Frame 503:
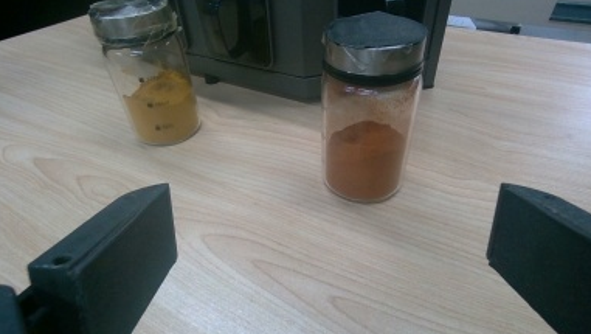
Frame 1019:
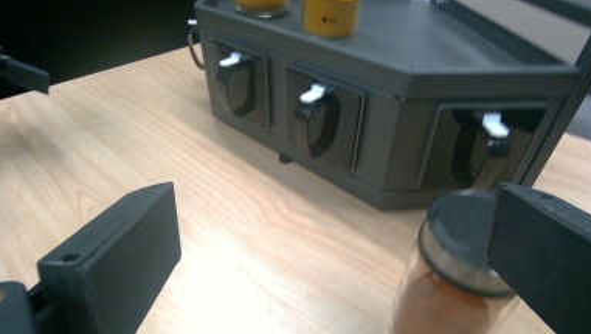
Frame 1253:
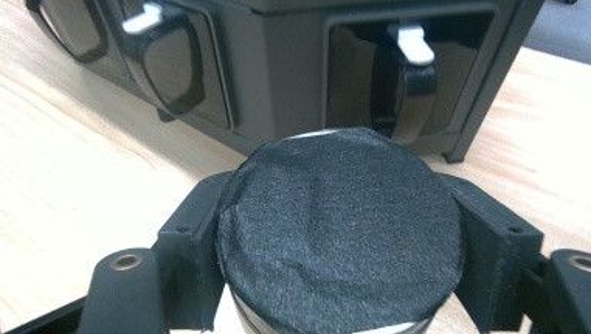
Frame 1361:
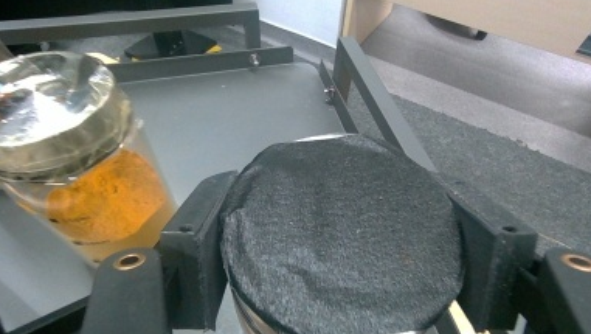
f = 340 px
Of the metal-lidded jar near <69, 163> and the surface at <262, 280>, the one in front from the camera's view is the surface at <262, 280>.
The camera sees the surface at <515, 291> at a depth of 2.7 in.
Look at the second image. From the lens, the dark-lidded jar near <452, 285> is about 6.1 in away.
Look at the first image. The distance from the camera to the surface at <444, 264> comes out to 8.5 in.
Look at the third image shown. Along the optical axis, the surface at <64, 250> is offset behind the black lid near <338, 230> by 6.9 in.
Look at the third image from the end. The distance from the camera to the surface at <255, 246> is 10.6 in.
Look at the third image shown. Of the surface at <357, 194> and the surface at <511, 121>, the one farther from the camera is the surface at <511, 121>.
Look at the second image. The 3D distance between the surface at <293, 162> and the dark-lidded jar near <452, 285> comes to 9.0 in.
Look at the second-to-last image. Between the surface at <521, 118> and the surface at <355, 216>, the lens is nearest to the surface at <355, 216>.
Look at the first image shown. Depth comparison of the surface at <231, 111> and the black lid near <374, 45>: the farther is the surface at <231, 111>.
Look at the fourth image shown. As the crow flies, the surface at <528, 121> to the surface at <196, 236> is 69.7 in.
